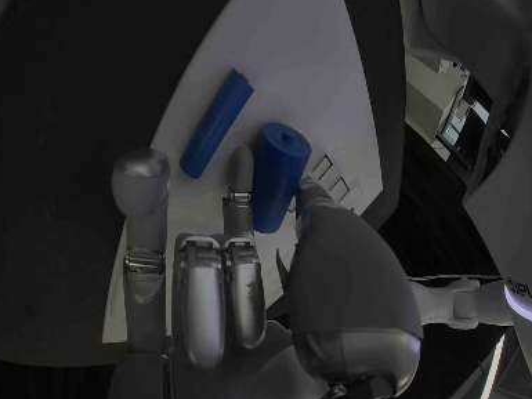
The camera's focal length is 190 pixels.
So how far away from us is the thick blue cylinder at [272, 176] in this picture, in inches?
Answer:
4.3
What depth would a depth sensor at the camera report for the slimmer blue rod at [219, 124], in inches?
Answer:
3.5
